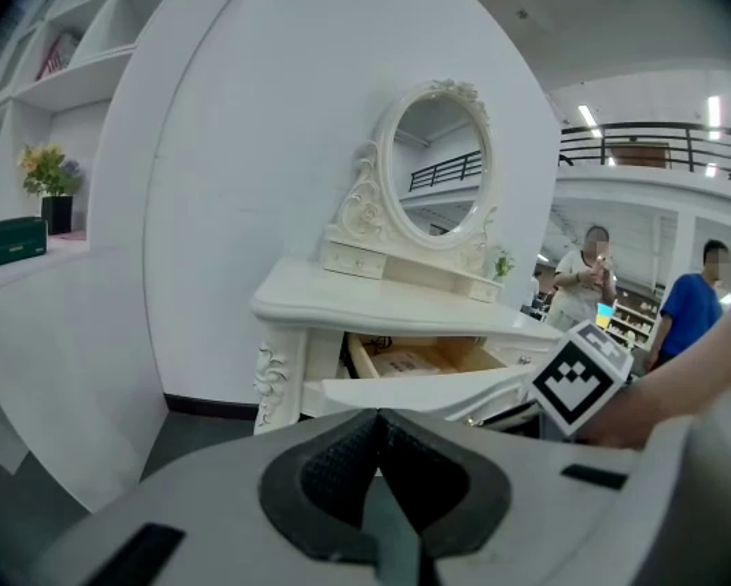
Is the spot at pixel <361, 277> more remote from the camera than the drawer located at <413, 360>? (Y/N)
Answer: Y.
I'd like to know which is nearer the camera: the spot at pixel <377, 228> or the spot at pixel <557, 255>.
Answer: The spot at pixel <377, 228>.
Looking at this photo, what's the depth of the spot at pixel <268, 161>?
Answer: 21.9 inches.
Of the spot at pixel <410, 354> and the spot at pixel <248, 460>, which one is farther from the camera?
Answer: The spot at pixel <410, 354>.
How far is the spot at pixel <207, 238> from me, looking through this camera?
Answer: 22.3 inches.
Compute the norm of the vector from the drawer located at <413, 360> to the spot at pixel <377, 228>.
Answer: 17.3 inches.
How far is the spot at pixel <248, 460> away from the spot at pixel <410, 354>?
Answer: 18.3 inches.
